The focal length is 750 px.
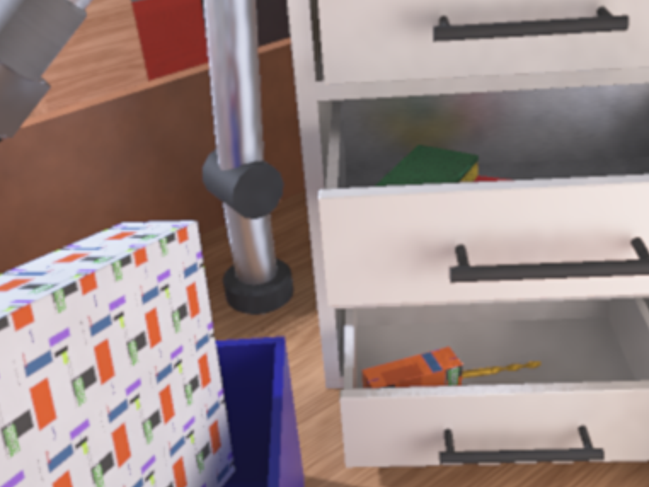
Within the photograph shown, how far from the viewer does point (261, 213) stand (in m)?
0.852

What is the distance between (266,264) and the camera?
0.901 metres

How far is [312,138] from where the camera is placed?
64.3cm

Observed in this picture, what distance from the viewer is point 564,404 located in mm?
628

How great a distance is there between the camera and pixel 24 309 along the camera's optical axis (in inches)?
14.25

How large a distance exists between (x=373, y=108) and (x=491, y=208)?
22.0 cm

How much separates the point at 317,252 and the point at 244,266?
0.214m

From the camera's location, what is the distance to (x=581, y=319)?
0.833m

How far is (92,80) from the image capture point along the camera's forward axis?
2571 millimetres

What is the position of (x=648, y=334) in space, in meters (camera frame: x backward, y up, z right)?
(-0.709, -0.087, 0.308)

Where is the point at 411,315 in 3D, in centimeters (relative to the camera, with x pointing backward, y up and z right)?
(-84.2, -8.2, 9.8)

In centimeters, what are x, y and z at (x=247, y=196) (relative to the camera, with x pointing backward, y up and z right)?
(-83.2, 5.1, -8.4)

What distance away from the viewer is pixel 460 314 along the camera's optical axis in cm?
83.8

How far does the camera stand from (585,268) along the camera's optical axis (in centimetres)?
47.0
